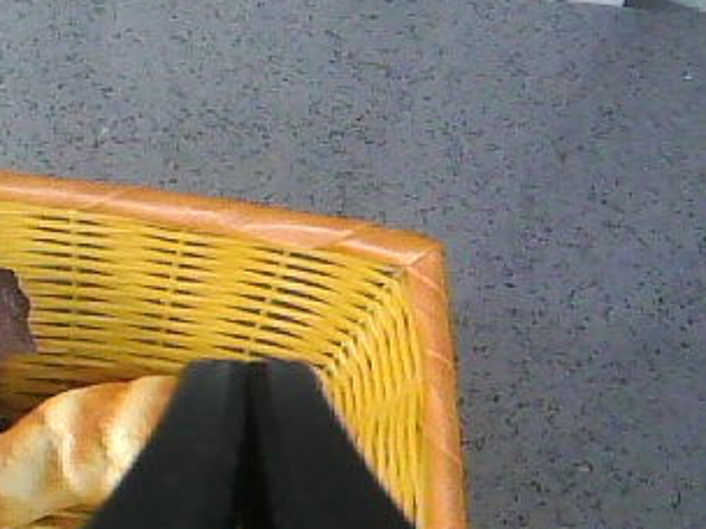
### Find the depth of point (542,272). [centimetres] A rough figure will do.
50 centimetres

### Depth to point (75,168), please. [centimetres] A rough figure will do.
49 centimetres

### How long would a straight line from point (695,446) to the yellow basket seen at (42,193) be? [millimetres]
268 millimetres

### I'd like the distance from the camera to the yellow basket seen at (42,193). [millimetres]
400 millimetres

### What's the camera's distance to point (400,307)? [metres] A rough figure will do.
0.42 metres

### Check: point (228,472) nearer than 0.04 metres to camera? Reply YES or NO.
NO

